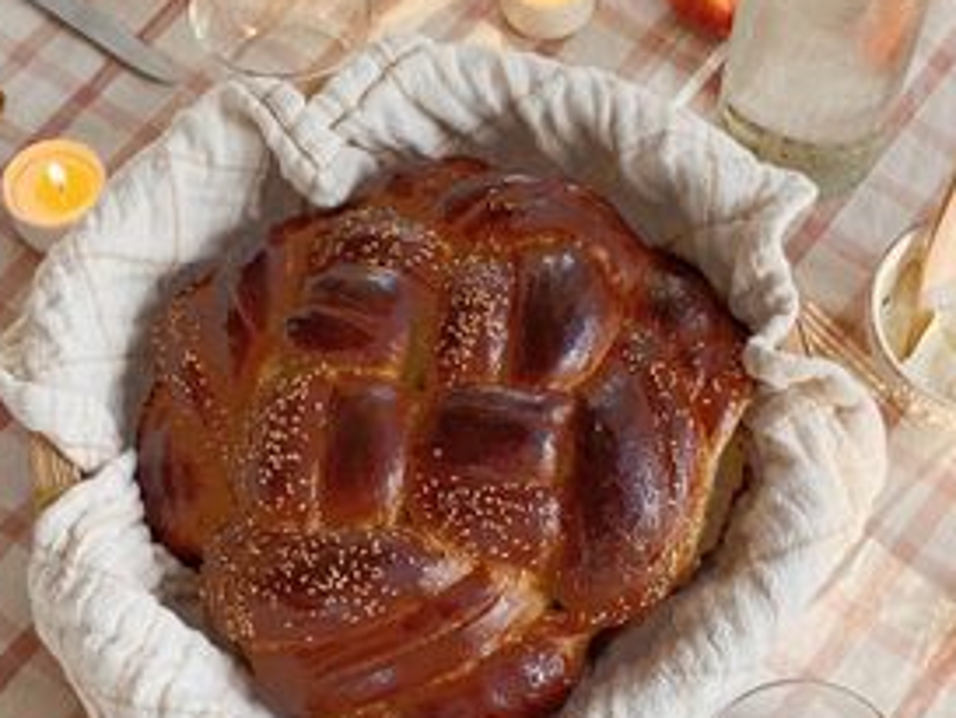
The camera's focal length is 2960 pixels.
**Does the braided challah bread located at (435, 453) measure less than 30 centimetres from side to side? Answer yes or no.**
yes

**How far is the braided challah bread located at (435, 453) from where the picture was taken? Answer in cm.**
116.2 centimetres

